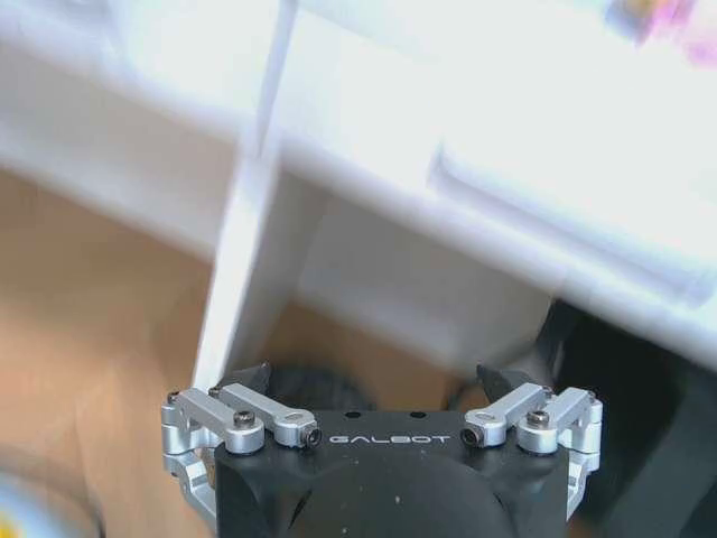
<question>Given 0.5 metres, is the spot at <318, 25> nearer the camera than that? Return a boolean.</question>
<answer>True</answer>
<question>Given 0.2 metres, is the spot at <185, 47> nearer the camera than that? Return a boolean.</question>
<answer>False</answer>
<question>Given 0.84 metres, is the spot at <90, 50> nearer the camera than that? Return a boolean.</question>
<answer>True</answer>
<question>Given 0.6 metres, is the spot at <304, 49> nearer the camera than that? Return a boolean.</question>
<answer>True</answer>
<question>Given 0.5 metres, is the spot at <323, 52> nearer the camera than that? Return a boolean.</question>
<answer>True</answer>
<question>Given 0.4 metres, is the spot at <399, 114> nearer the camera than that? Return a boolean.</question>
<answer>True</answer>
